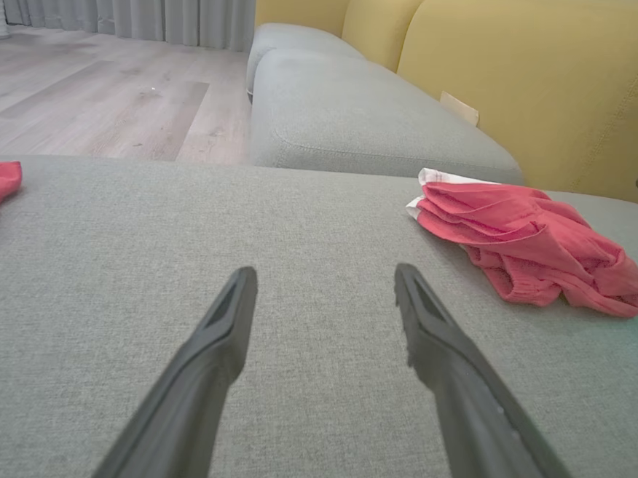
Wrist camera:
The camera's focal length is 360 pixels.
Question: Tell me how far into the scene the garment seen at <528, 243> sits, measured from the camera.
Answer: 249 mm

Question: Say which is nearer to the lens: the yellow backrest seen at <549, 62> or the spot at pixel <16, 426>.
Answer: the spot at pixel <16, 426>

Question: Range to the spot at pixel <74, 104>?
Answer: 1579 mm

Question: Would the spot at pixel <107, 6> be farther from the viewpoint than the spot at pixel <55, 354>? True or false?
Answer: true

